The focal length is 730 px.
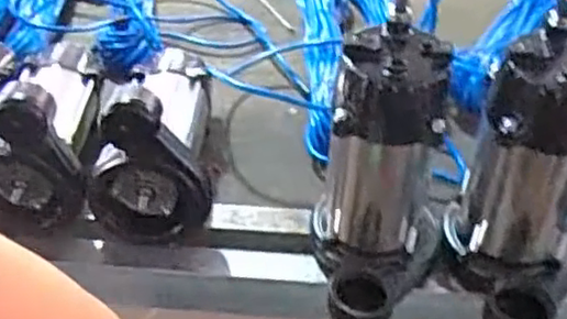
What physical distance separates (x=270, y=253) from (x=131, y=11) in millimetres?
456

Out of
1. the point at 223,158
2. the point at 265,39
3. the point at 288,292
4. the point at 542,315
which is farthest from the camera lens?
the point at 265,39

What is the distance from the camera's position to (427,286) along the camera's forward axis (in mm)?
714

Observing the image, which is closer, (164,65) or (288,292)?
(288,292)

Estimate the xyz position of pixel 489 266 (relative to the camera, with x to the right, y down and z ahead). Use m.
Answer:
(0.191, 0.099, 0.710)

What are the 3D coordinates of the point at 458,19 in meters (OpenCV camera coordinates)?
(0.328, -0.264, 1.395)

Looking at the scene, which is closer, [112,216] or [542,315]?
[542,315]

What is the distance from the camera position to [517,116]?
59.3 centimetres

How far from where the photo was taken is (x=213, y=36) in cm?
104.7

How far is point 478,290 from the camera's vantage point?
71.1 centimetres

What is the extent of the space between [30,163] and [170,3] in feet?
1.655

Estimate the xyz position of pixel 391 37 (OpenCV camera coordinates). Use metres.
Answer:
(0.089, -0.101, 0.610)

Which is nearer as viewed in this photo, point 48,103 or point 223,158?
point 48,103

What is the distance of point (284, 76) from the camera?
963 millimetres

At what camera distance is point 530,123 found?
1.926 feet

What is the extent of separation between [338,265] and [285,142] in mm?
217

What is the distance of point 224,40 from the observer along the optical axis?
1041 mm

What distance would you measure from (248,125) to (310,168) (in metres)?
0.101

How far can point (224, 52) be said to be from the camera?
1017 millimetres

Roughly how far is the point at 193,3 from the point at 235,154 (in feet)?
1.172

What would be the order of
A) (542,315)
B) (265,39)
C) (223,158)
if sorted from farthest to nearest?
(265,39)
(223,158)
(542,315)

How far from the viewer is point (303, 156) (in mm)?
855

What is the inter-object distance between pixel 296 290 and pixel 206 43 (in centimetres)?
44.6
